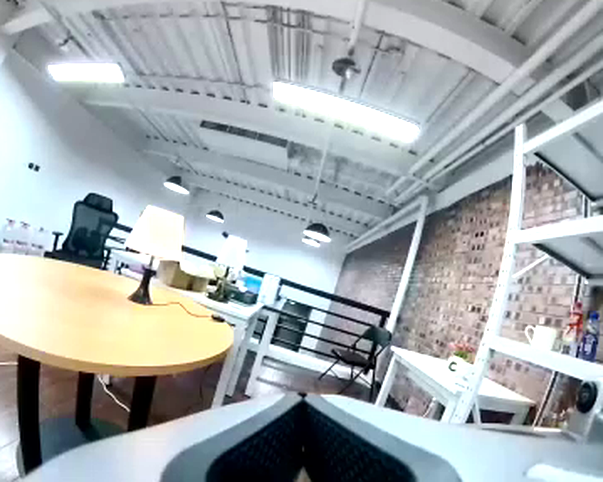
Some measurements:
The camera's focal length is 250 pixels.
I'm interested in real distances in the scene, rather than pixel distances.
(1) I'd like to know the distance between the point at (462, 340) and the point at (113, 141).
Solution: The straight-line distance between the point at (462, 340) and the point at (113, 141) is 6.11 metres.
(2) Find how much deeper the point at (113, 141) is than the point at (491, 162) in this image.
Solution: The point at (113, 141) sits deeper in the scene than the point at (491, 162), by 2.04 metres.
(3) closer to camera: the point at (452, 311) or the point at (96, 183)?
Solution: Of the point at (96, 183) and the point at (452, 311), the one nearer the lens is the point at (452, 311).
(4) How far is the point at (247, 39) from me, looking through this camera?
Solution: The picture puts the point at (247, 39) at a depth of 2.07 metres.
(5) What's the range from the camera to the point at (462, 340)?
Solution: The point at (462, 340) appears at a camera distance of 1.73 metres.
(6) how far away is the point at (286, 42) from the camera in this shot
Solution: The z-distance from the camera to the point at (286, 42) is 2.03 metres.
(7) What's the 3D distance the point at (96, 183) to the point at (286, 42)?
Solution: The distance from the point at (96, 183) to the point at (286, 42) is 4.27 metres.
